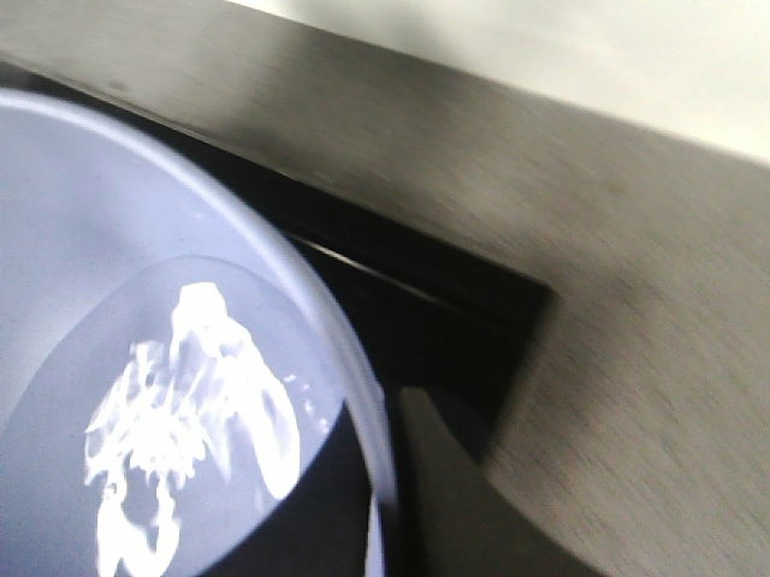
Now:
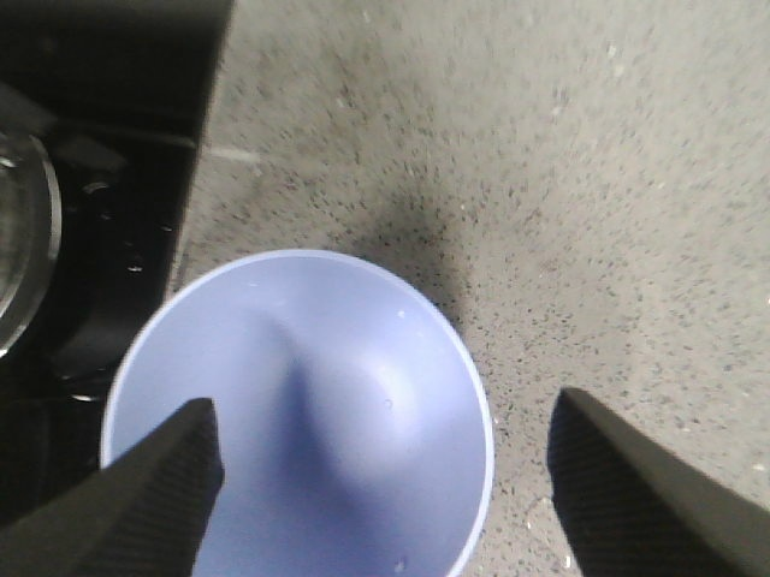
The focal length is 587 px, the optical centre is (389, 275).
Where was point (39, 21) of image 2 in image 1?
[361, 260]
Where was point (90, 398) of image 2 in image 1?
out of view
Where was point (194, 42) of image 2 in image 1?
[512, 329]
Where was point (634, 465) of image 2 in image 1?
on the gripper
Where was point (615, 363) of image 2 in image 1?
out of view
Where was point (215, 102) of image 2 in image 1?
[521, 397]
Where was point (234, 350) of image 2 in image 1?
out of view
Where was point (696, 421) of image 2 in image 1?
out of view
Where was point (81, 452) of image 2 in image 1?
out of view
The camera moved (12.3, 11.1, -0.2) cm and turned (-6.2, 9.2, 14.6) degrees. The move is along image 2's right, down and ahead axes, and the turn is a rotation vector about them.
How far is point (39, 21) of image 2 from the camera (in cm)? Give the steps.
Match in image 1: (361, 260)
Lens distortion: small
Without the rotation = (361, 260) rotated by (6.2, -9.2, -14.6) degrees = (254, 216)
Disparity in x = 254 - 39 = 215 px
Pixels from centre = 254 - 389 = -135 px
Depth = (focal length · move right - pixels from centre · move ahead) / disparity = (587 · 12.3 - (-135) · (-0.2)) / 215 = (7220.1 - 27) / 215 = 7193.1 / 215 = 33.5 cm
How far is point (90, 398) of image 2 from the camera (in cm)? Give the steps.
Match in image 1: out of view, so can't triangulate
Depth by eye ≈ 30.4 cm
